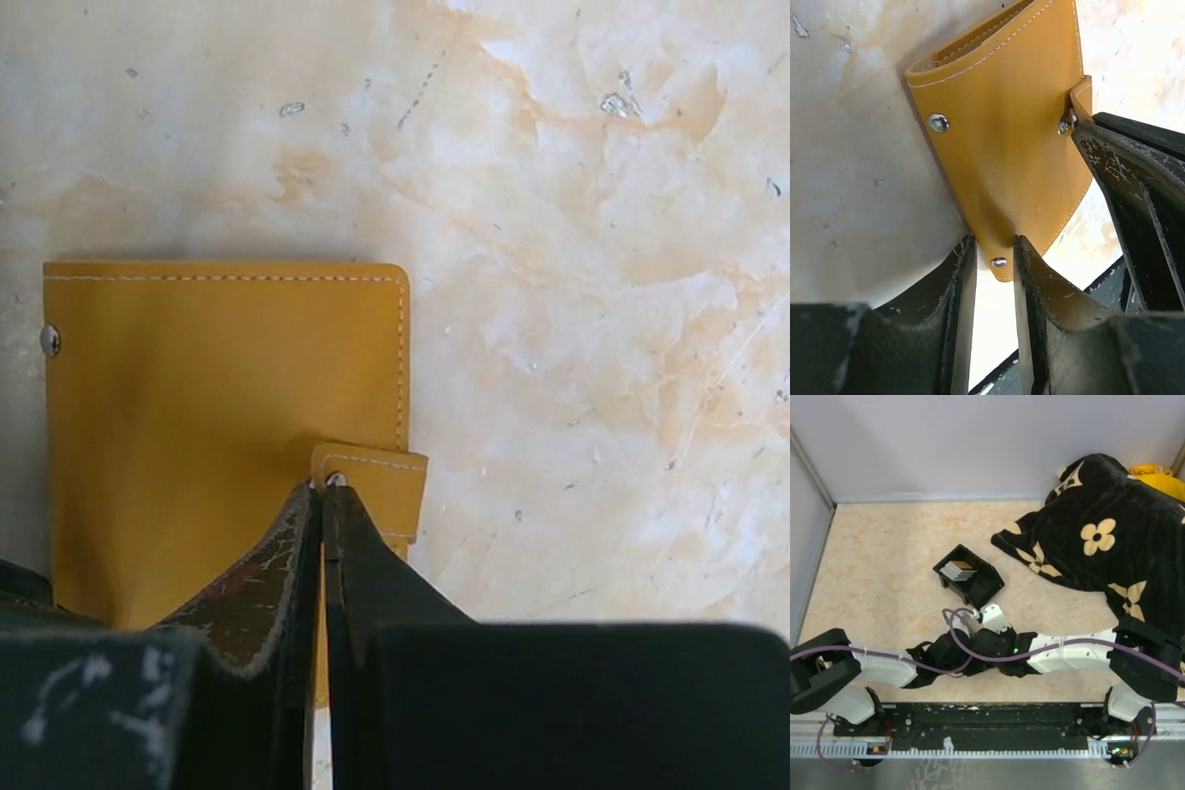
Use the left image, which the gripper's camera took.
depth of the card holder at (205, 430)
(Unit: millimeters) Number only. 156
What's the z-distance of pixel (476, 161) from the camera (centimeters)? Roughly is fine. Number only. 18
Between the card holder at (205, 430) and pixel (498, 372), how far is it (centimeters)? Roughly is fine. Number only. 8
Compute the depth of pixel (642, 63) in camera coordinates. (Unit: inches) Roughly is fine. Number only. 7
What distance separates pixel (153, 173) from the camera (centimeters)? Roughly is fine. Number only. 15
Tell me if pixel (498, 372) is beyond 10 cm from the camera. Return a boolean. true
